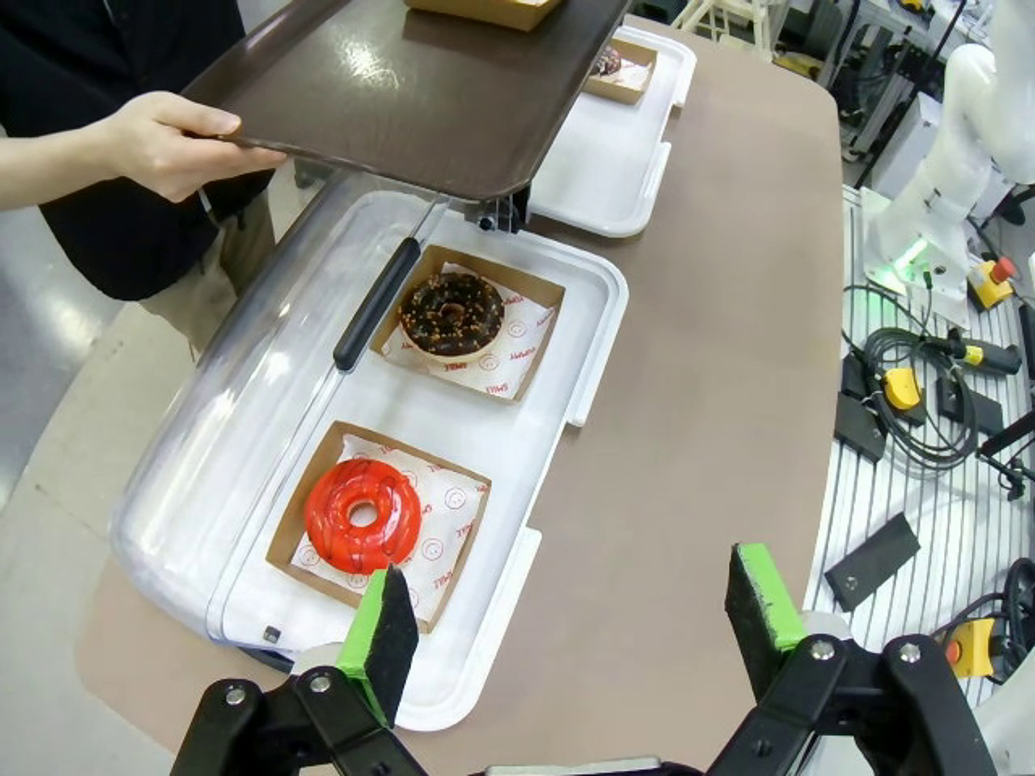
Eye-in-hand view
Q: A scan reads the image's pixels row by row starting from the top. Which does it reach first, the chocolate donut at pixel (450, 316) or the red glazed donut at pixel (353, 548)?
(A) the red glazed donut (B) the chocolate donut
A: B
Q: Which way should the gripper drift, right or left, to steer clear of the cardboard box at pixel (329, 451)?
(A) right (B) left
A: A
